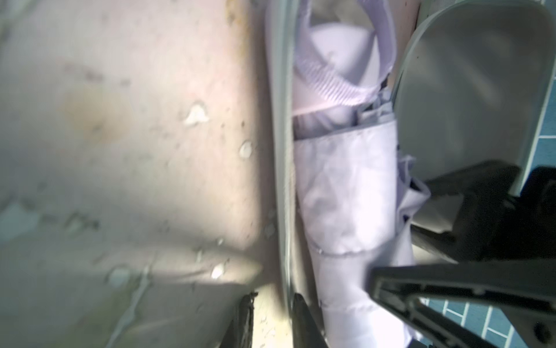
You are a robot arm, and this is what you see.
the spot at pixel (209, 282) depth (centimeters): 7.7
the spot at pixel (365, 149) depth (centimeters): 7.6
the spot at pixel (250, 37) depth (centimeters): 7.2
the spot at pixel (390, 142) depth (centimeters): 8.0
